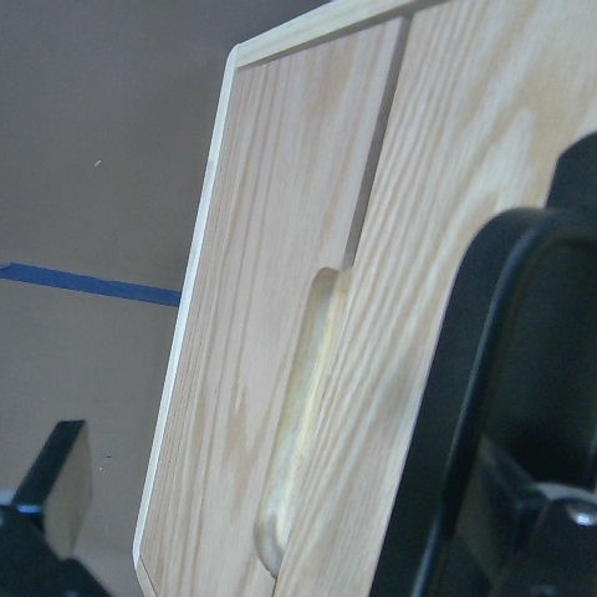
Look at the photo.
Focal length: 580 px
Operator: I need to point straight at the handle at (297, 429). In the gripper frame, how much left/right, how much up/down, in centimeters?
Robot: The in-plane displacement from the gripper axis to the handle at (297, 429) amounts to 1.8 centimeters right and 2.8 centimeters down.
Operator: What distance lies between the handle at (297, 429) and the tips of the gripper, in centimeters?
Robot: The handle at (297, 429) is located 7.5 centimeters from the end effector's fingertips.
